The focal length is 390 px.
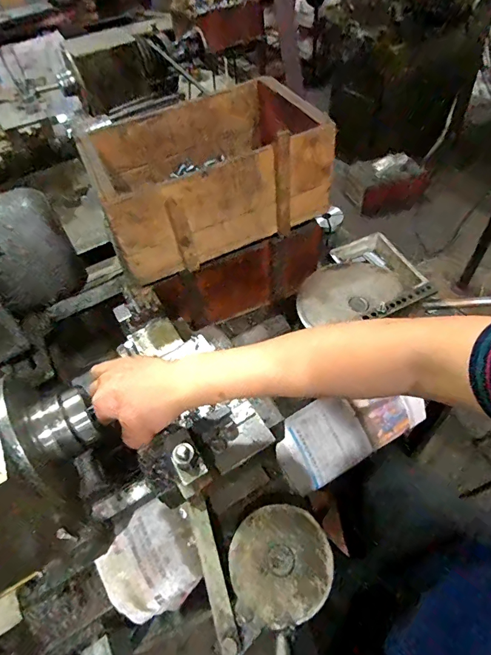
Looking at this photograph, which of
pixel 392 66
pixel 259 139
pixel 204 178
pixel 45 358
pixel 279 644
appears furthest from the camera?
pixel 392 66

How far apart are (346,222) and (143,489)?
2.10m

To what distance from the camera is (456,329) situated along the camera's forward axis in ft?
0.97

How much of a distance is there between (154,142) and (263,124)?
21.1 cm

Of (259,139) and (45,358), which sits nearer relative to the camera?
(45,358)

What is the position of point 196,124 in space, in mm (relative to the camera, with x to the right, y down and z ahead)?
(-89, -370, 712)

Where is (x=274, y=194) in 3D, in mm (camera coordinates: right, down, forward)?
(46, -206, 609)

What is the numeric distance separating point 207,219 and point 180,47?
947 mm

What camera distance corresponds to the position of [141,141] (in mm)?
700

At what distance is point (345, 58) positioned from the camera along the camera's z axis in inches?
93.32

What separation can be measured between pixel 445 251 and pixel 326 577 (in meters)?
2.20

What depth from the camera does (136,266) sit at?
1.958 ft

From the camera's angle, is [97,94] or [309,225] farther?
[97,94]

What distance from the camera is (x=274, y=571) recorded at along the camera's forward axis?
0.38 metres

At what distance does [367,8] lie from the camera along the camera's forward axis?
2.12 metres

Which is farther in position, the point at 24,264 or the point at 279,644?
the point at 24,264

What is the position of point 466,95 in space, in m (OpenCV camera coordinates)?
(1.121, -1.176, 1.985)

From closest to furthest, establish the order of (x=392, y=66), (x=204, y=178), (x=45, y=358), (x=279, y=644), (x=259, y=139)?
(x=279, y=644)
(x=204, y=178)
(x=45, y=358)
(x=259, y=139)
(x=392, y=66)

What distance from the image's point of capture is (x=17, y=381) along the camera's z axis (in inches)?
24.86

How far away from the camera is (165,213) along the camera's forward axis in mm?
556

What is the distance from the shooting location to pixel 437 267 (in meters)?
2.20

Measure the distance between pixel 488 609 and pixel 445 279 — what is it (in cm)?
168.2

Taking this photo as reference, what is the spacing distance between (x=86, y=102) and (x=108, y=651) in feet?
4.23
